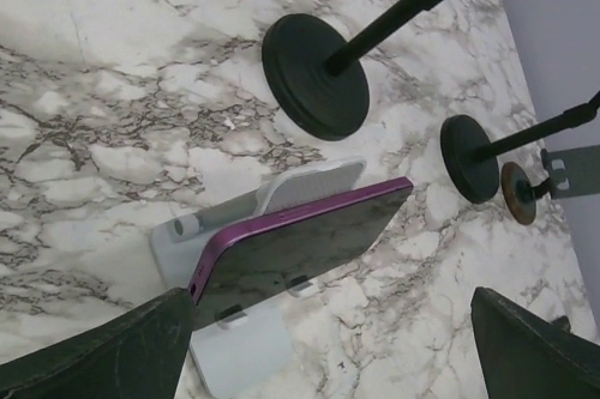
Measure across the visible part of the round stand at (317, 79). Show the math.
Real size ~ 10.7 cm
Opposite edges: (277, 22), (353, 132)
Size in pixels = sqrt((353 - 277)**2 + (132 - 22)**2) = 134 px
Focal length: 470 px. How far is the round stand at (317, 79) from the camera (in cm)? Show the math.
Distance = focal length * real size / size in pixels = 470 * 10.7 / 134 = 37.5 cm
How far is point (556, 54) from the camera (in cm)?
82.1
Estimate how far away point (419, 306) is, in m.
0.444
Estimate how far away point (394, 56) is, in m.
0.520
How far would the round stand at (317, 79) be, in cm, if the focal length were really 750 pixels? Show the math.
Distance = focal length * real size / size in pixels = 750 * 10.7 / 134 = 59.9 cm
